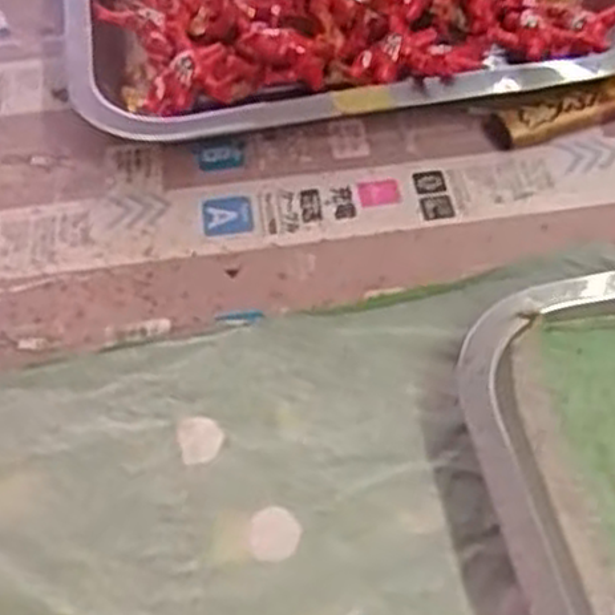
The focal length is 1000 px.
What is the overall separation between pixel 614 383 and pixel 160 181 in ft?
0.66

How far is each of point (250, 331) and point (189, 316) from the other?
0.082 feet

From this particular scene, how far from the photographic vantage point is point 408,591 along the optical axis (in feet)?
1.01

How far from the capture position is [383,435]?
1.112ft

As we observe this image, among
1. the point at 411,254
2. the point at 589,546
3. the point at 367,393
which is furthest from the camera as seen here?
the point at 411,254

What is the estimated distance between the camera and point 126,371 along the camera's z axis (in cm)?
35.8

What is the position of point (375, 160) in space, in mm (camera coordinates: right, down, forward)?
(29, -63, 422)

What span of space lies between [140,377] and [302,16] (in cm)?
17.7

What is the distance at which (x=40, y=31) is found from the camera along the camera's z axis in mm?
485

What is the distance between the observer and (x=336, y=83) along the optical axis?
42.2 centimetres

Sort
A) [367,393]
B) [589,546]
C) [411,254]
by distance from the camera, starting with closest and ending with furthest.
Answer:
[589,546] → [367,393] → [411,254]

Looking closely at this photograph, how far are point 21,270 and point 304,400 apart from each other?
126mm

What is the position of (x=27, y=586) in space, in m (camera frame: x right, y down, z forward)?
(-0.084, 0.084, 0.312)

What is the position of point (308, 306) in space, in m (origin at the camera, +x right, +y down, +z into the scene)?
(0.001, -0.001, 0.372)

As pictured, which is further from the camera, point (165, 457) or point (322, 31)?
point (322, 31)

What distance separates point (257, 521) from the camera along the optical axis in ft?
1.06

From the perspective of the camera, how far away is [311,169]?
0.42 meters

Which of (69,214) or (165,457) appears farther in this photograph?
(69,214)

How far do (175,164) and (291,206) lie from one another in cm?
5.5

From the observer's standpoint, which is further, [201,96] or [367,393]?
[201,96]

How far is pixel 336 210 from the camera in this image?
0.40 m

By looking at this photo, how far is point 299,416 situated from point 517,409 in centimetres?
7.4

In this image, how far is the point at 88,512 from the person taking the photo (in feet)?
1.07
